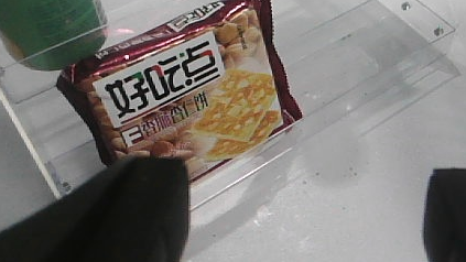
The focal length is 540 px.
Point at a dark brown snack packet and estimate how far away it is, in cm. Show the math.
Position in the image: (193, 90)
Endpoints: (95, 138), (278, 56)
Apparent size = sqrt((278 - 95)^2 + (138 - 56)^2) = 201 px
Real size: about 13.5 cm
Distance from the camera = focal length * real size / apparent size = 540 * 13.5 / 201 = 36.3 cm
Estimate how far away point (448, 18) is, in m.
0.551
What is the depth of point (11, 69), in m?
0.331
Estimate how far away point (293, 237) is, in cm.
39.0
